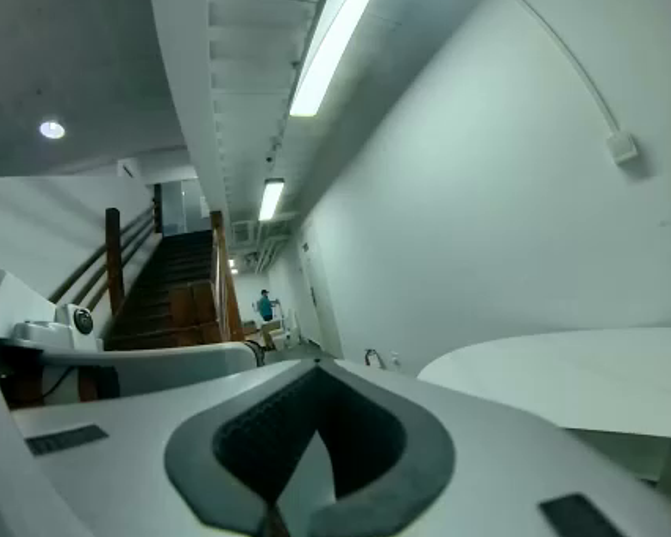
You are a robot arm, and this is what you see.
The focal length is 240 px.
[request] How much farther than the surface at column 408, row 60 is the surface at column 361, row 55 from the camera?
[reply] 0.19 meters
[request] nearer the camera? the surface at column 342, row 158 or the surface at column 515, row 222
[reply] the surface at column 515, row 222
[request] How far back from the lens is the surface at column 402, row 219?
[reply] 1.57 meters
